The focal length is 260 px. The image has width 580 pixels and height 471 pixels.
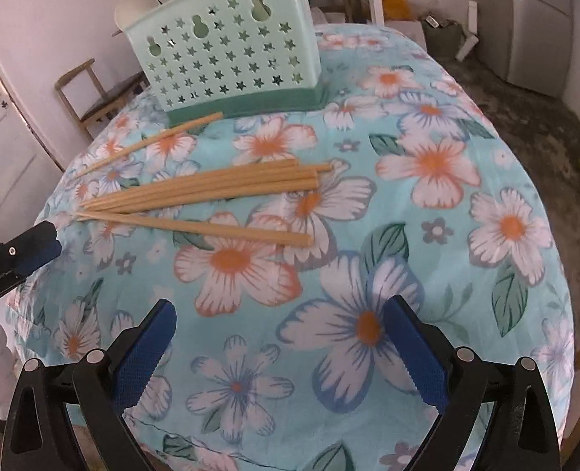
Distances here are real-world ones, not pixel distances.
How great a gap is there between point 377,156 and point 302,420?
151 millimetres

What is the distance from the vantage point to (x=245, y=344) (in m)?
0.105

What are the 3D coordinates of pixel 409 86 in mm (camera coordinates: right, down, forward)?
(110, -134, 188)

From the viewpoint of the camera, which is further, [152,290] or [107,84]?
[107,84]

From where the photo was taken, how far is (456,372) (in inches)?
2.19

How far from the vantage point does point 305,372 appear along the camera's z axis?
93 mm

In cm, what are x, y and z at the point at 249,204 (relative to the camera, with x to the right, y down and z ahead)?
(-2.4, -1.9, 15.3)

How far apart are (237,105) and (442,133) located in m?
0.182

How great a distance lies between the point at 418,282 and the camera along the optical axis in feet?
0.342

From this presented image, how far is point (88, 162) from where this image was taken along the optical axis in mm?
255

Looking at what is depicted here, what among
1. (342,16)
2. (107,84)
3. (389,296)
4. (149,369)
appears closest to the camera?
(149,369)

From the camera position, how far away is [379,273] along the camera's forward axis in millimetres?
111

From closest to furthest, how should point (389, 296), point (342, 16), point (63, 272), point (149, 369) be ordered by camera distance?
point (149, 369) → point (389, 296) → point (63, 272) → point (342, 16)

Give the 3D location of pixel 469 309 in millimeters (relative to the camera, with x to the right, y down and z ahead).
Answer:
(79, 33, 90)

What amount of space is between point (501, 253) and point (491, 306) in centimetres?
3.1

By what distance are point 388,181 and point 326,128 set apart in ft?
0.230

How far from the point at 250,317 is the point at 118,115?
1.522 ft

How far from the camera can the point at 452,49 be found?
1.189 meters

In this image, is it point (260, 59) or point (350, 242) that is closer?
point (350, 242)

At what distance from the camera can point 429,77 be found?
0.656 feet

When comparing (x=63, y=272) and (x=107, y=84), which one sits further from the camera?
(x=107, y=84)

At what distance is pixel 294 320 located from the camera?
0.107 m

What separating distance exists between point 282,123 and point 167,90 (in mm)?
141
